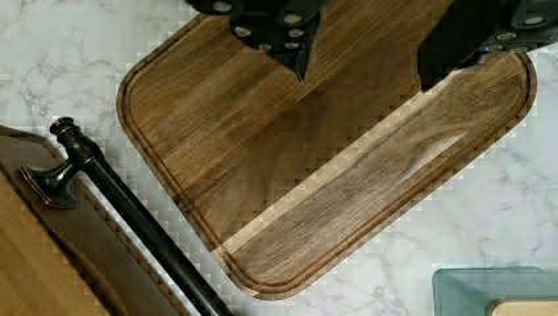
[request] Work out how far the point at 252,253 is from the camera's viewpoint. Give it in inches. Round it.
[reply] 17
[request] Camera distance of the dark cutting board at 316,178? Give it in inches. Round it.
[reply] 17
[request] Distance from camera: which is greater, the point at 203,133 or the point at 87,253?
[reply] point at 203,133
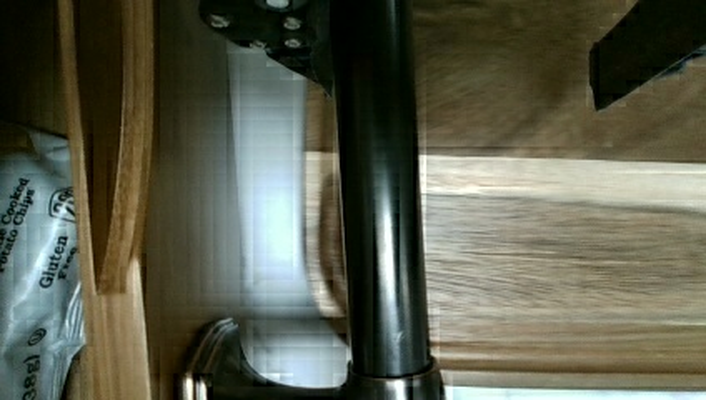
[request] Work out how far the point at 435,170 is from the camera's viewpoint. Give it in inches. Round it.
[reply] 8
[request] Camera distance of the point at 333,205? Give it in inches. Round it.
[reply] 8
